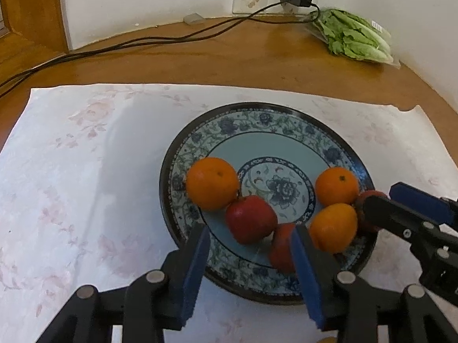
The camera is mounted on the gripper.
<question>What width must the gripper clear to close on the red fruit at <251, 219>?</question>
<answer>3.0 cm</answer>
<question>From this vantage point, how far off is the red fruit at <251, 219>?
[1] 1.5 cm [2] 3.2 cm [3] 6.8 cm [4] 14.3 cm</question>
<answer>[4] 14.3 cm</answer>
